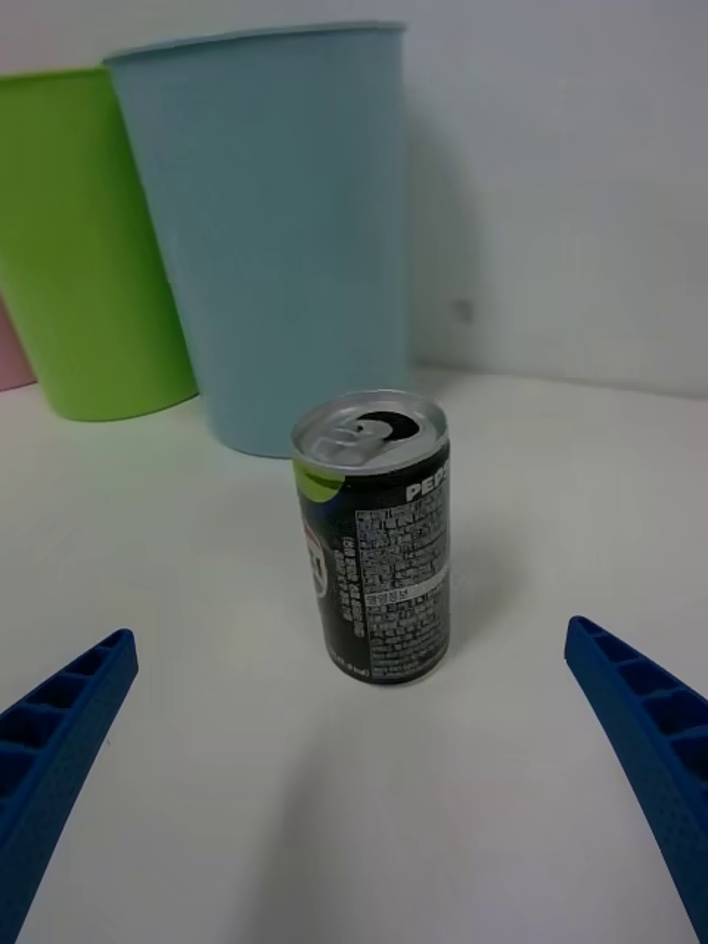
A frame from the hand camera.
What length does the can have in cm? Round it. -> 11 centimeters.
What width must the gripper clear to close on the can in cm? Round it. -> 5 centimeters.
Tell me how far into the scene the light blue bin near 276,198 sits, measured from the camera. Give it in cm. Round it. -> 29 centimeters.
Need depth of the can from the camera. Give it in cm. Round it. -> 17 centimeters.
